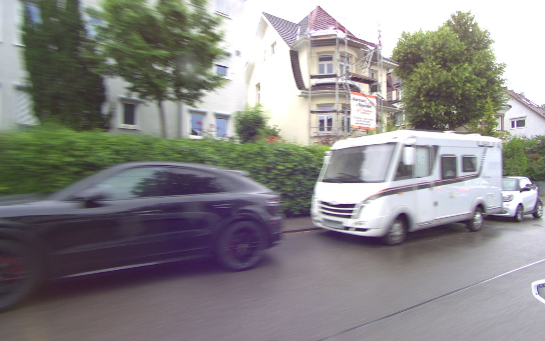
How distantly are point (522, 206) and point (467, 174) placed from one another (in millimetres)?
4452

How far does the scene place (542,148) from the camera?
80.8 feet

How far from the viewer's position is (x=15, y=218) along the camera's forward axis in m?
3.03

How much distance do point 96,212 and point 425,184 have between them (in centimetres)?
652

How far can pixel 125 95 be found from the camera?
1032cm

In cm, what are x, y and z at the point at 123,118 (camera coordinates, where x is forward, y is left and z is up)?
(1041, 563, 192)

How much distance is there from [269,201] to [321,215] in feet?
7.84

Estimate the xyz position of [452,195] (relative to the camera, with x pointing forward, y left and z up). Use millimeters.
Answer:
(7163, -4548, -558)

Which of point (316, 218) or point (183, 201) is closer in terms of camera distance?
point (183, 201)

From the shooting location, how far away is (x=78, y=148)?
6382 millimetres

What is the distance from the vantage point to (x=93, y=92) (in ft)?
25.0

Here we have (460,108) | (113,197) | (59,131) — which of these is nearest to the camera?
(113,197)

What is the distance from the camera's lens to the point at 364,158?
28.6 feet

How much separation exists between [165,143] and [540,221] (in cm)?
1196

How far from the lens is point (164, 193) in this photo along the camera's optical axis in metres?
3.86

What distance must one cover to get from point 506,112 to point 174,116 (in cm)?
4096

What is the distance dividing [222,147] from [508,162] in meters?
18.4

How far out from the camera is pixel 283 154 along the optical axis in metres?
9.36

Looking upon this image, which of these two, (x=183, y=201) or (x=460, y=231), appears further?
(x=460, y=231)

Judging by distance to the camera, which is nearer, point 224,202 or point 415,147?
point 224,202

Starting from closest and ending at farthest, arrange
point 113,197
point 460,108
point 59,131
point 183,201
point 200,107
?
point 113,197 → point 183,201 → point 59,131 → point 200,107 → point 460,108

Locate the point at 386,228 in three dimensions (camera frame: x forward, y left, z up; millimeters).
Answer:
(5911, -2373, -1142)

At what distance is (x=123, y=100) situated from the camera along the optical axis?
10.4 m
